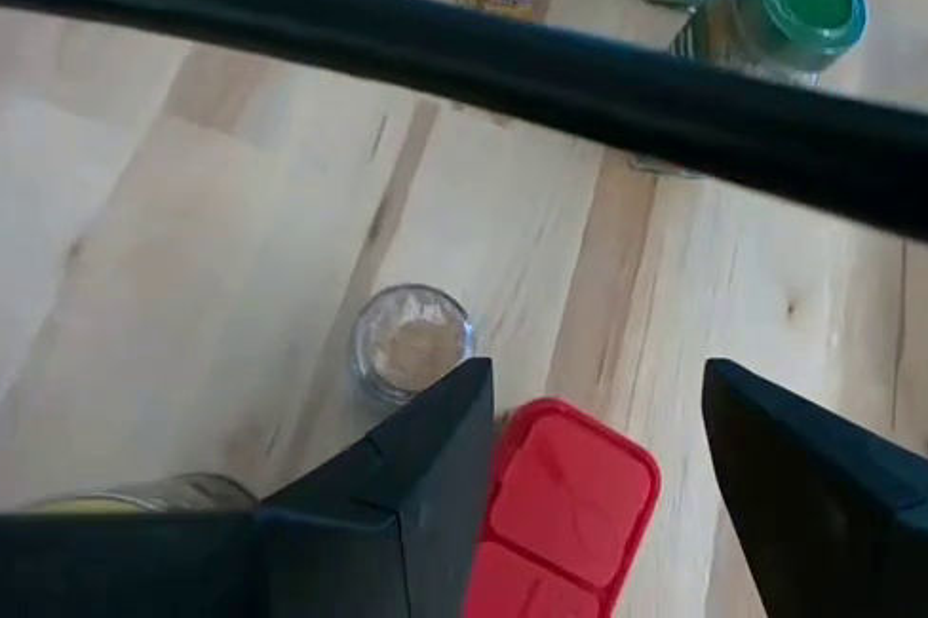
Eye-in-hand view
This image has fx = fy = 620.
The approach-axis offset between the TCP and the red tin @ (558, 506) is 0.034 m.
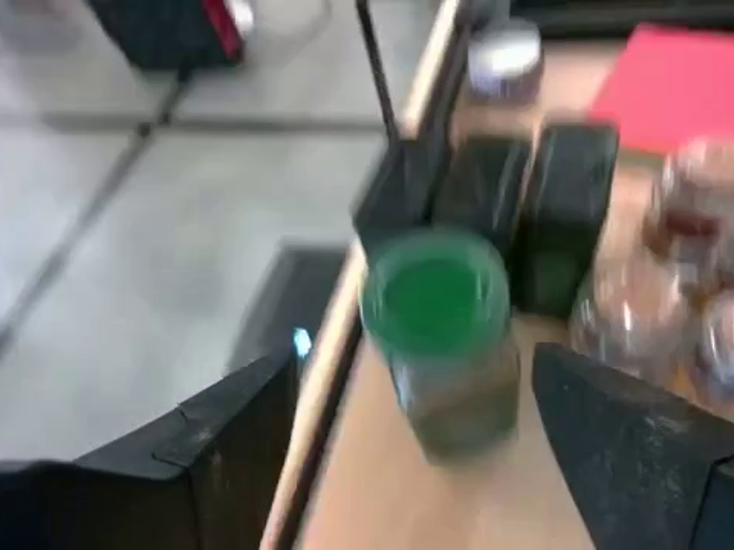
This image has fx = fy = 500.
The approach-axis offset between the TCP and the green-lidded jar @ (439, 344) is 0.021 m.
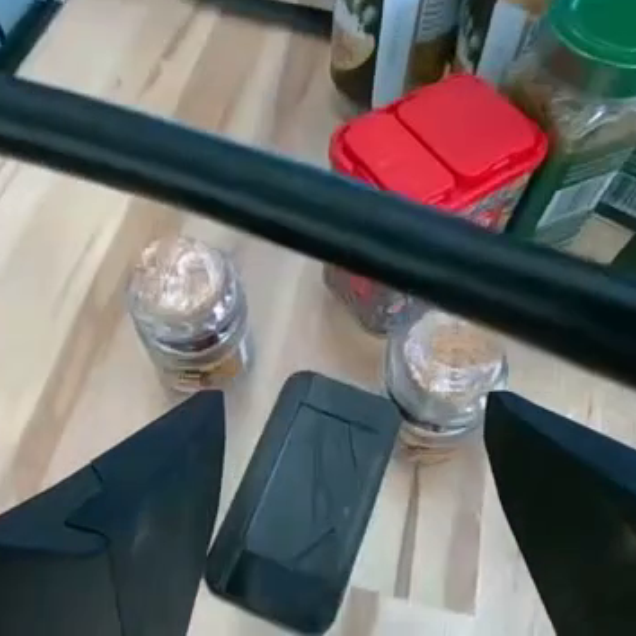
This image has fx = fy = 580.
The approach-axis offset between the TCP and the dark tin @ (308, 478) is 0.018 m.
